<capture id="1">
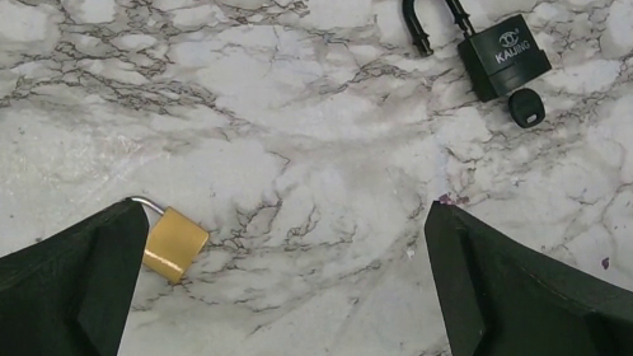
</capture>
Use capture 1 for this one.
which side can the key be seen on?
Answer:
Right
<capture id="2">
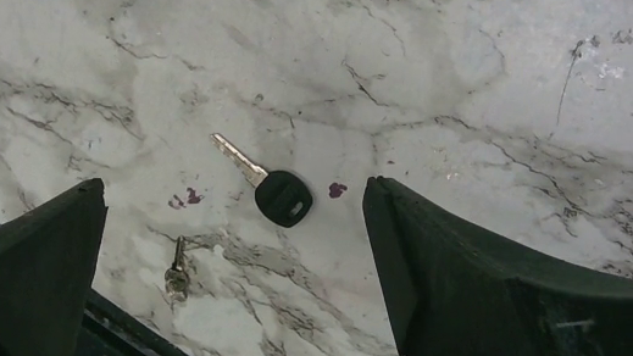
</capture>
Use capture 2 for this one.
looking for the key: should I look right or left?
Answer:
Left
